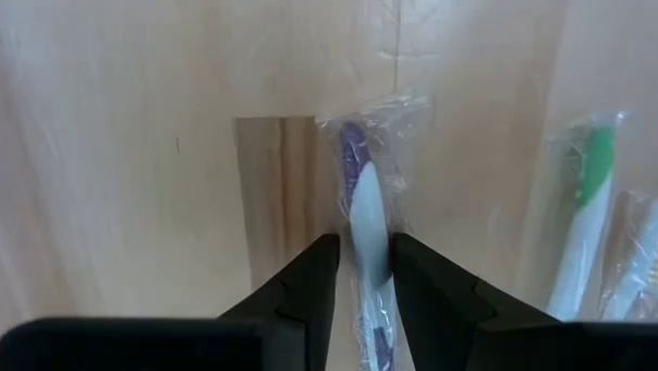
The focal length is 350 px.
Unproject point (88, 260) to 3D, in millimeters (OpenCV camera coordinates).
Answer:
(-64, 20, 93)

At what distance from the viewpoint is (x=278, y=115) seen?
0.084m

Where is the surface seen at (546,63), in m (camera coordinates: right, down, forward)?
(0.053, -0.030, 0.085)

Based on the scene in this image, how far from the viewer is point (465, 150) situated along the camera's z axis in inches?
3.60

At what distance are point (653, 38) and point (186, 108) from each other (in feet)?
0.371

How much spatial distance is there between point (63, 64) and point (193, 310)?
0.070 m

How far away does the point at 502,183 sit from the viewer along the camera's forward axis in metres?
0.096

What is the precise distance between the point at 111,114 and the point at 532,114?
4.01 inches

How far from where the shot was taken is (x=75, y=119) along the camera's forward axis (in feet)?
0.264

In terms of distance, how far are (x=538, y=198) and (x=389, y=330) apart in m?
0.058

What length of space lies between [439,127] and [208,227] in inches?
2.54

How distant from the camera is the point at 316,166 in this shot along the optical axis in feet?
0.290

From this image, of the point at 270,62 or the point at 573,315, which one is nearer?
the point at 270,62

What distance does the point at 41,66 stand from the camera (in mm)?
76

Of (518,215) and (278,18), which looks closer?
(278,18)

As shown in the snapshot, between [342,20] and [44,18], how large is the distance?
0.205ft

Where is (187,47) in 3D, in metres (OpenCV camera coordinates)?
(-0.031, -0.030, 0.077)

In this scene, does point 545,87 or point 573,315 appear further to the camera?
point 573,315

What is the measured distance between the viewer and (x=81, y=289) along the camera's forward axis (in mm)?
96

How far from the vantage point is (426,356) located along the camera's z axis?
7.7cm

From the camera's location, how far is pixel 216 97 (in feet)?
0.267
